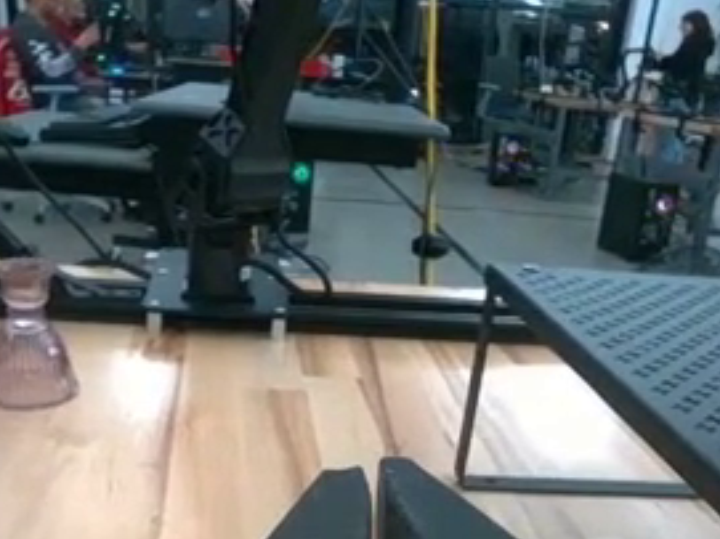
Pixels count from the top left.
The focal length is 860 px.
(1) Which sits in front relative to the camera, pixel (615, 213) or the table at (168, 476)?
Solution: the table at (168, 476)
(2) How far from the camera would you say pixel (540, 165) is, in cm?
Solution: 440 cm
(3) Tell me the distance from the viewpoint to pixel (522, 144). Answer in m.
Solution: 4.41 m
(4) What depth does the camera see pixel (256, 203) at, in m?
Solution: 0.71 m
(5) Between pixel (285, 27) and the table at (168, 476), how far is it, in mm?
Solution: 343 mm
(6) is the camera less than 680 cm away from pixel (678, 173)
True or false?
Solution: true
